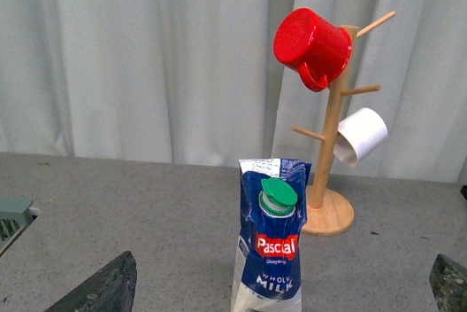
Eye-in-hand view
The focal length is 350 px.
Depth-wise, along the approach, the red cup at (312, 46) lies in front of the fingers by 34 centimeters.
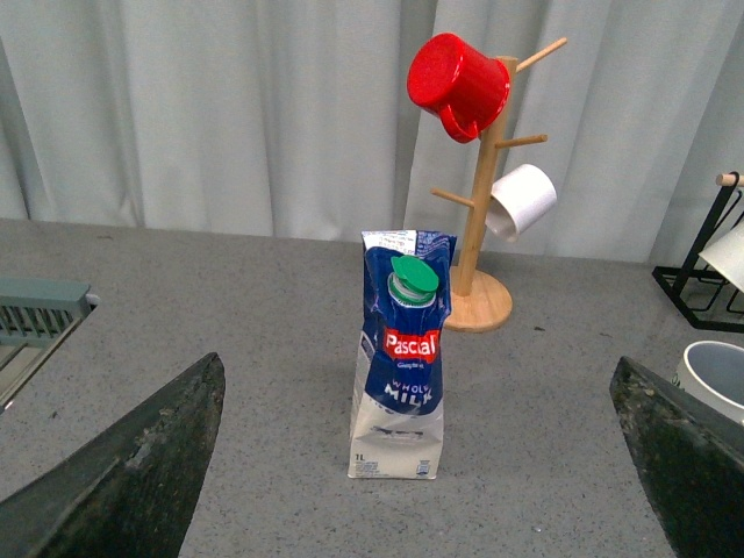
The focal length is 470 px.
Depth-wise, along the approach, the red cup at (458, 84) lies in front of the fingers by 35 centimeters.
